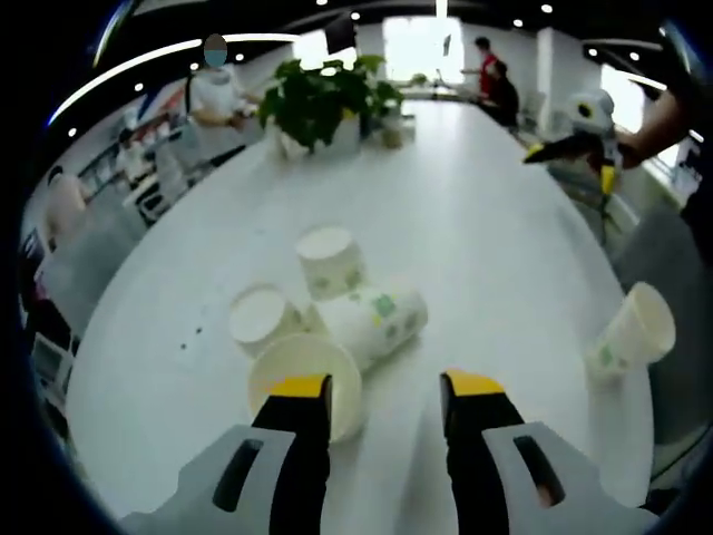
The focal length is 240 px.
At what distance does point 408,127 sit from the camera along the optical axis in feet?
1.957

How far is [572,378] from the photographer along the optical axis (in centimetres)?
16.5

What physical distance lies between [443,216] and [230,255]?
352 mm

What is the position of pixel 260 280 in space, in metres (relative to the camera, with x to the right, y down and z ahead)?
(-0.164, 0.008, 0.290)

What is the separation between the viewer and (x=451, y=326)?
22.6 centimetres

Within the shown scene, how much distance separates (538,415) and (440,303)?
156mm

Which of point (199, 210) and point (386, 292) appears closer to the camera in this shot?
point (386, 292)

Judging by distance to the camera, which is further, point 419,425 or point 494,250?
point 494,250

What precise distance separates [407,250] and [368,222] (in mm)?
86

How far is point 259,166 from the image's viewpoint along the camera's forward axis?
25.09 inches

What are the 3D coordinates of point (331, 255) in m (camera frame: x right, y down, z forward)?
(-0.041, -0.015, 0.189)

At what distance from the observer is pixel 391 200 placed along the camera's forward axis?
0.394 metres

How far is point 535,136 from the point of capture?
2.078m

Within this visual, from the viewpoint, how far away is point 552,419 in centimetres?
14.4

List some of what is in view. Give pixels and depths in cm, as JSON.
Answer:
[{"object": "upright cup", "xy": [302, 354], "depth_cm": 13.6}, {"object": "table", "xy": [490, 212], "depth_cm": 35.4}]

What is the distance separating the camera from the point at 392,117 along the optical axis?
0.525 m

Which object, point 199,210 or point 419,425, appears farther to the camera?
point 199,210

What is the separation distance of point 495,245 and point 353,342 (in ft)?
0.785
